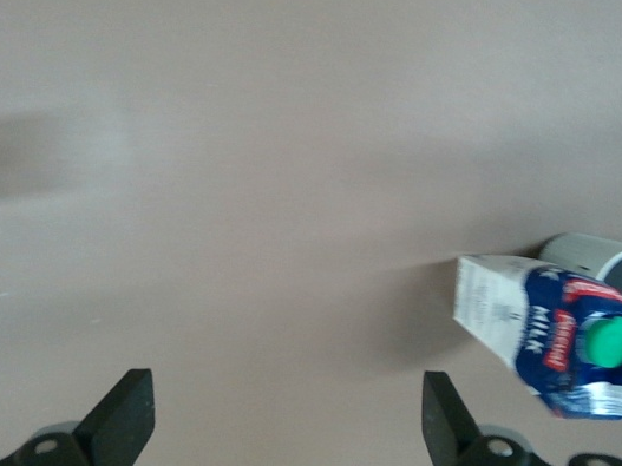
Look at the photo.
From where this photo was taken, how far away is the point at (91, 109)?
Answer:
Roughly 17.1 inches.
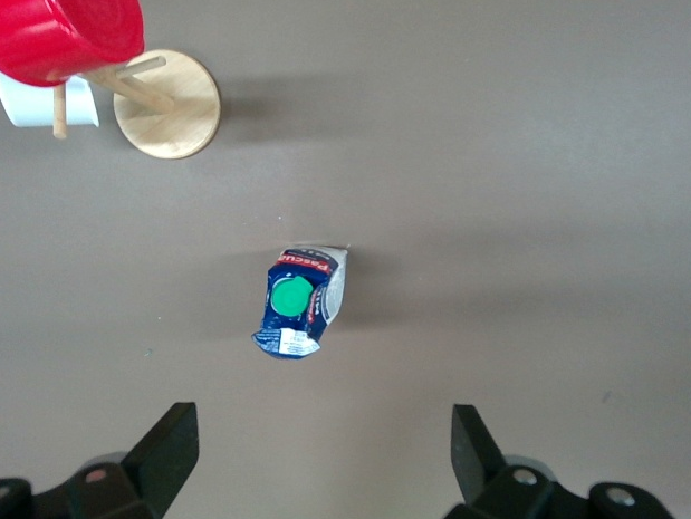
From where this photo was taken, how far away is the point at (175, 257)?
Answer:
Roughly 22.1 inches.
